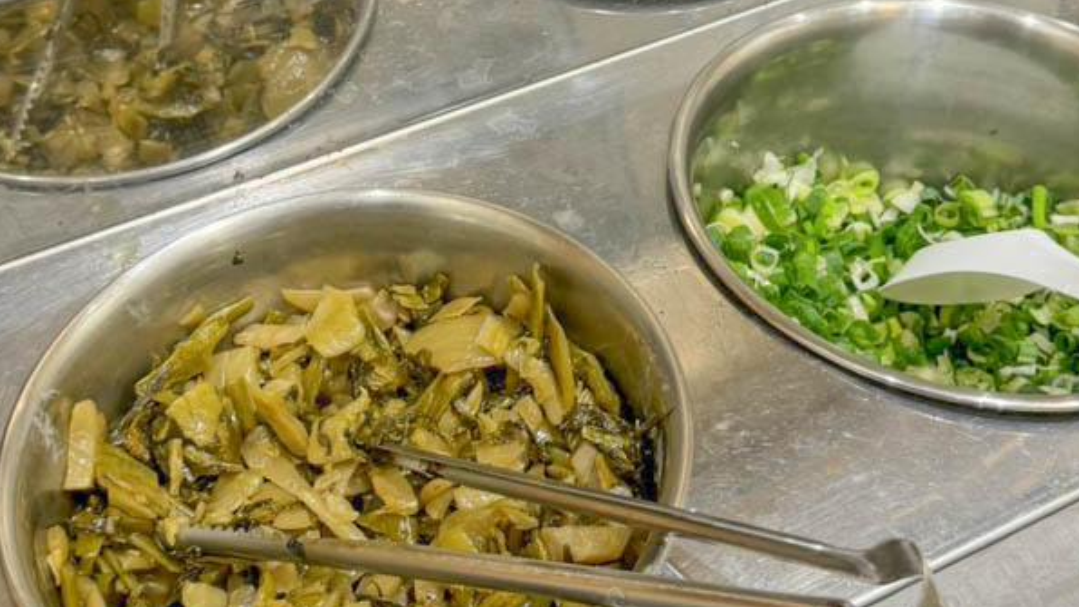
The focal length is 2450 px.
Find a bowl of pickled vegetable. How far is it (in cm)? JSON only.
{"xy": [294, 459], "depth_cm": 73.4}
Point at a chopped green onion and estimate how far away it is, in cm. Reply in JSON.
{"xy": [869, 240], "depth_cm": 83.4}
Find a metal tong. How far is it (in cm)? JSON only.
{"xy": [627, 582], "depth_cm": 64.8}
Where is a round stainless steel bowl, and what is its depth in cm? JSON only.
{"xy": [315, 258], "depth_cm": 79.0}
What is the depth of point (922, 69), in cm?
87.0
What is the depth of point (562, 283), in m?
0.775
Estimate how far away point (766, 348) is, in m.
0.755
